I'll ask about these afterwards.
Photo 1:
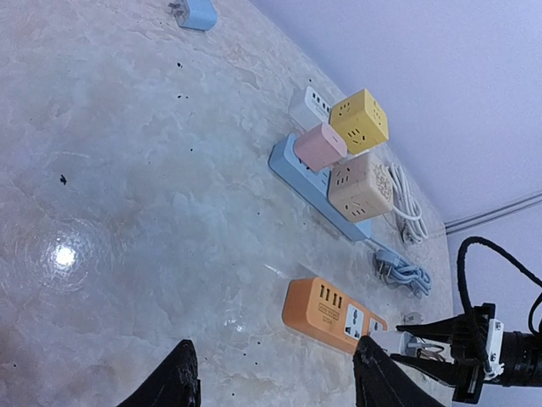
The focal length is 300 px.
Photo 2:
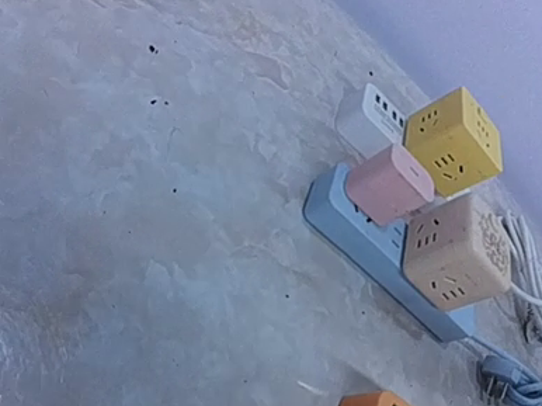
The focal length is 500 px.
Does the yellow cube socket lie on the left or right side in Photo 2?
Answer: right
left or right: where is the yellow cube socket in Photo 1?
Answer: right
